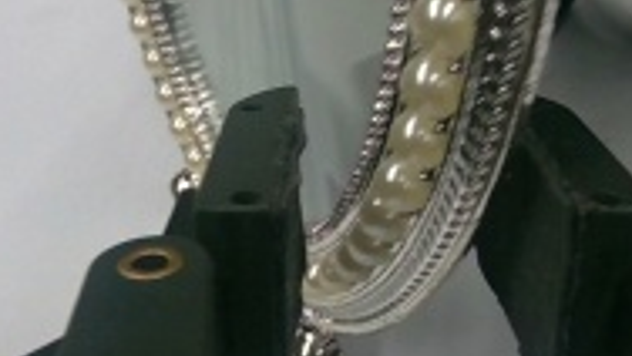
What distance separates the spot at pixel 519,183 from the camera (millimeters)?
89

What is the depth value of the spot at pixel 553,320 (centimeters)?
8.0

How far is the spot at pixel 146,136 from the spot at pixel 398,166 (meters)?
0.131

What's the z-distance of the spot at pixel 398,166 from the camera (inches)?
3.5

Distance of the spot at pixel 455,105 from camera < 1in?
nope

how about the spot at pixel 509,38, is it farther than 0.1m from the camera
nope

